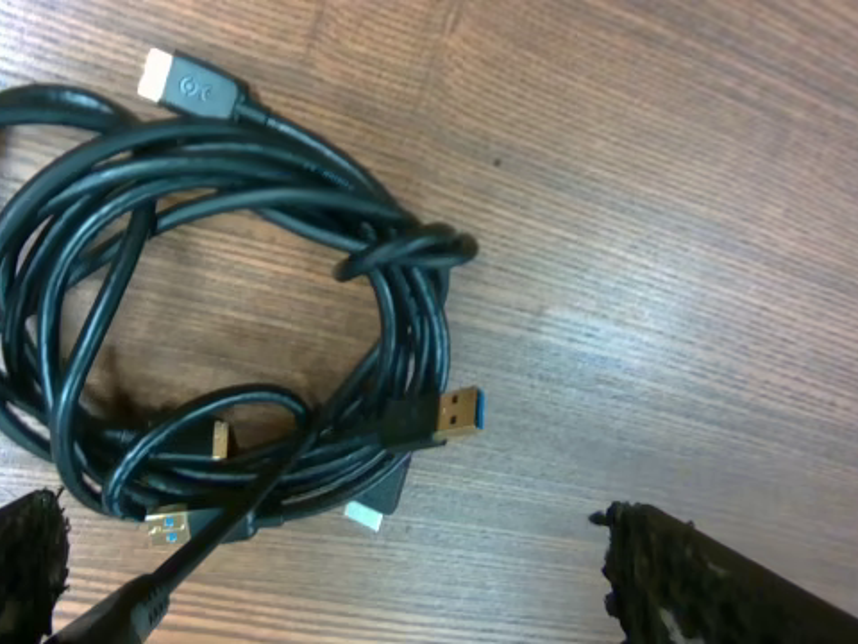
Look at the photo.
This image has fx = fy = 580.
Considering the gold plug near (x=174, y=525) and the blue-cored USB plug near (x=456, y=415), which is closer to the gripper's fingertip position?
[A] the blue-cored USB plug
[B] the gold plug
A
Find the white-tipped plug near (x=179, y=79) in the image. Is the blue-cored USB plug near (x=456, y=415) to the right or left of it?
[A] left
[B] right
B
Based on this camera view, which vertical direction (up or down) moves the gripper away from the white-tipped plug near (x=179, y=79)?
[A] down
[B] up
A
fingertips past the white-tipped plug near (x=179, y=79) after moving the gripper 20 cm forward?
[A] No
[B] Yes
B
